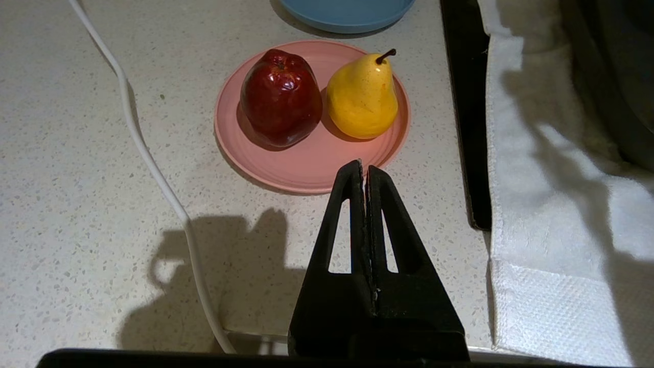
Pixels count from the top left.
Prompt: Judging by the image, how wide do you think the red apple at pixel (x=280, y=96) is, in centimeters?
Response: 7.0

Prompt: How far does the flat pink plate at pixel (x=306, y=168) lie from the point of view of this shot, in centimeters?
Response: 32.6

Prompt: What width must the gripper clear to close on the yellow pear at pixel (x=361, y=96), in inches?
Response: 2.5

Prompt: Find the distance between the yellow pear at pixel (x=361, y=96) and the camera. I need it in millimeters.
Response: 293

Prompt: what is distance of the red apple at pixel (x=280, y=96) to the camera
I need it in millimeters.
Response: 274

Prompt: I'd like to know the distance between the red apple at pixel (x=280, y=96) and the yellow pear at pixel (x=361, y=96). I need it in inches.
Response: 2.8

